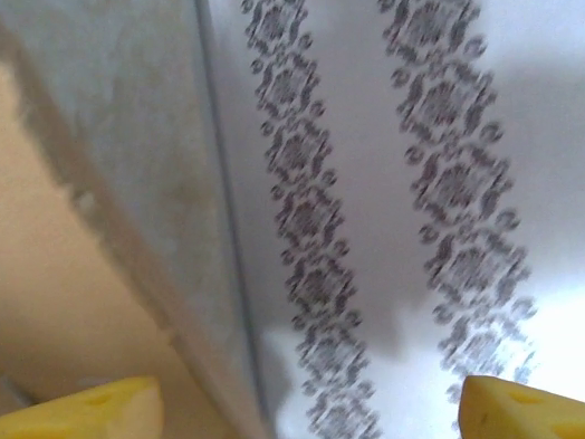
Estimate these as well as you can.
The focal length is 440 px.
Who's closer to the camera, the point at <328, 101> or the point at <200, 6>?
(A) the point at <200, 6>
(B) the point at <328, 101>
B
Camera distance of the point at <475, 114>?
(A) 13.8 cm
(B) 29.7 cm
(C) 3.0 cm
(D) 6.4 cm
B
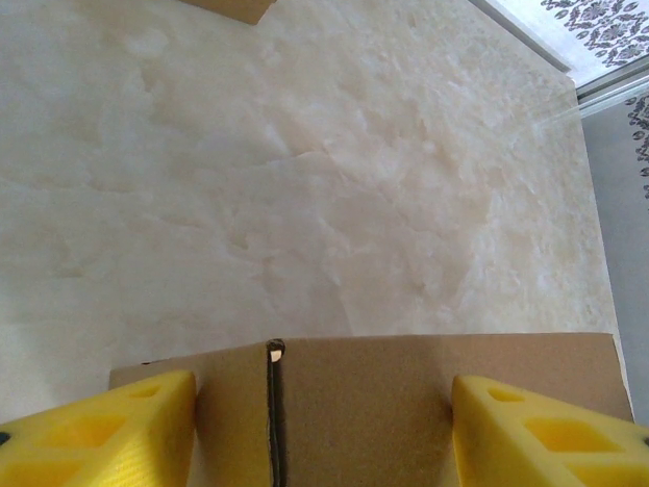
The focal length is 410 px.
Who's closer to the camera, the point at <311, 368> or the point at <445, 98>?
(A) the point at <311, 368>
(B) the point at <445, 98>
A
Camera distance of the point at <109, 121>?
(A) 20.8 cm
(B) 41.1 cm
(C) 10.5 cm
A
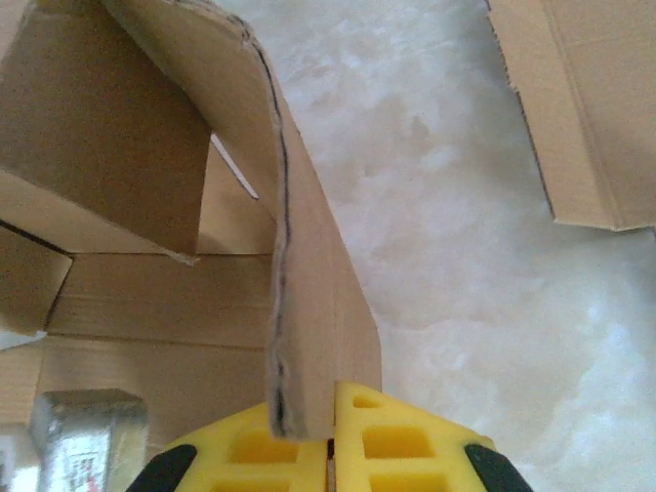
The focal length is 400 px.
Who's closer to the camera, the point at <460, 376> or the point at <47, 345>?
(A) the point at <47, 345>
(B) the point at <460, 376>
B
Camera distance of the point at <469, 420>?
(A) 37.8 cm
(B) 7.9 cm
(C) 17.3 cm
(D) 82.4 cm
C
